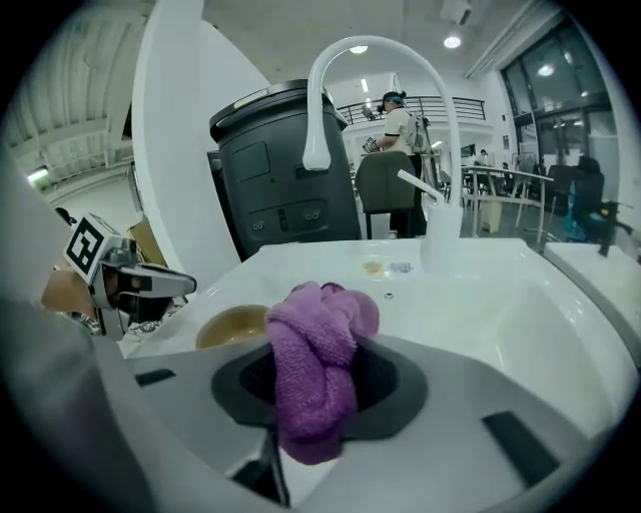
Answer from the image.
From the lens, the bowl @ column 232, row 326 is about 19.5 centimetres away.
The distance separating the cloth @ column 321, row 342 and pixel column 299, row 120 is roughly 61.4 centimetres.
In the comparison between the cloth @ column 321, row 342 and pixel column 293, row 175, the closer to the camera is the cloth @ column 321, row 342.
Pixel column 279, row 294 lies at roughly 28.5 centimetres from the camera.
